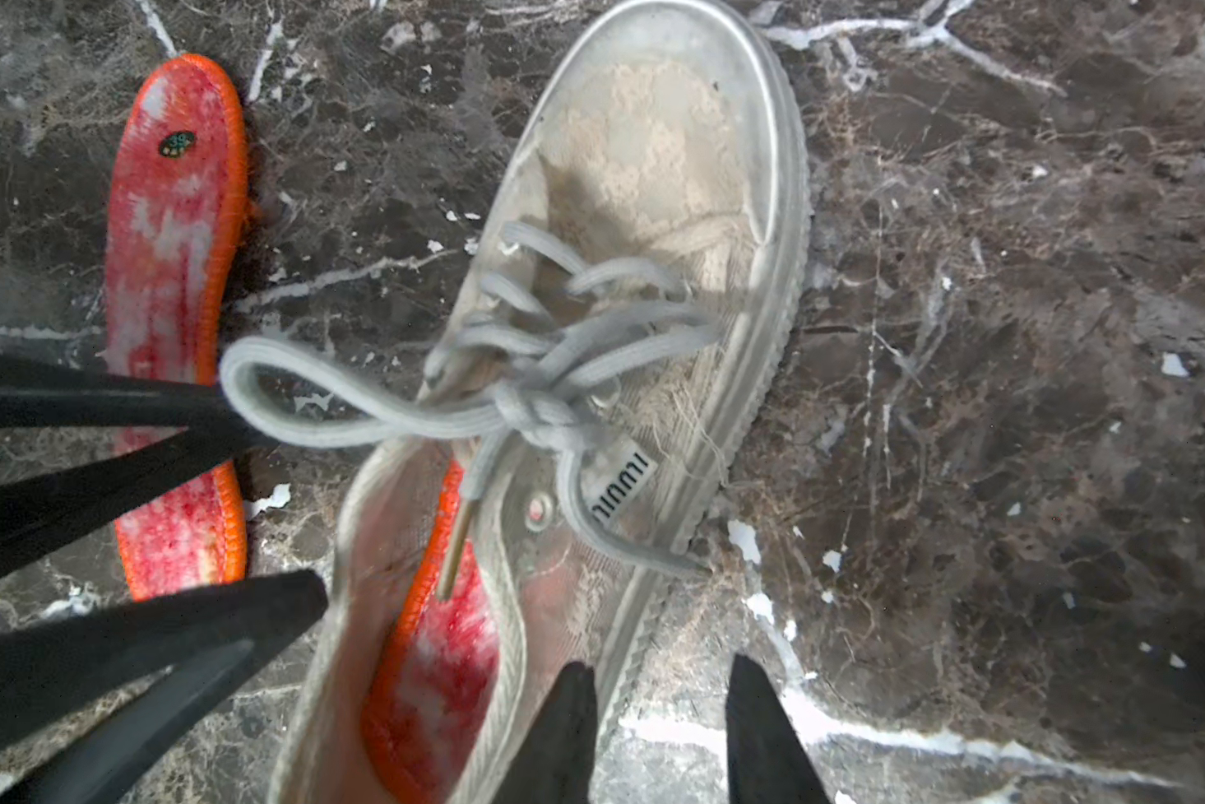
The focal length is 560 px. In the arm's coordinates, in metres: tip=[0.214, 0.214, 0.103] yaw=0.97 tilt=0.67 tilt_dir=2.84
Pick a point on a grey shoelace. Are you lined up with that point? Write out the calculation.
Grey shoelace: at (567, 360)
Going straight down, the gripper lands at: (721, 577)
Error right in the image ≈ -0.023 m
Error up in the image ≈ 0.055 m
Image right, in the arm's axes = (cos(yaw), sin(yaw)) = (cos(0.97), sin(0.97)) = (0.565, 0.825)
Image up, in the arm's axes = (-sin(yaw), cos(yaw)) = (-0.825, 0.565)
Move = error right × image right + error up × image up = -0.023 × (0.565, 0.825) + 0.055 × (-0.825, 0.565) = (-0.058, 0.012) m
Goal = tip + move = (0.214, 0.214) + (-0.058, 0.012) = (0.156, 0.226) m
Distance to move = √((-0.058)² + 0.012²) = 0.059 m
Lined up (within 0.02 m)? 0.059 ≥ 0.02, so no
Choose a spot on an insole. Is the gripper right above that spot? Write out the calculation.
Insole: at (178, 196)
Going straight down, the gripper lands at: (721, 577)
Error right in the image ≈ -0.228 m
Error up in the image ≈ 0.138 m
Image right, in the arm's axes = (cos(yaw), sin(yaw)) = (cos(0.97), sin(0.97)) = (0.565, 0.825)
Image up, in the arm's axes = (-sin(yaw), cos(yaw)) = (-0.825, 0.565)
Move = error right × image right + error up × image up = -0.228 × (0.565, 0.825) + 0.138 × (-0.825, 0.565) = (-0.243, -0.110) m
Goal = tip + move = (0.214, 0.214) + (-0.243, -0.110) = (-0.029, 0.104) m
Distance to move = √((-0.243)² + (-0.110)²) = 0.267 m
Lined up (within 0.02 m)? 0.267 ≥ 0.02, so no
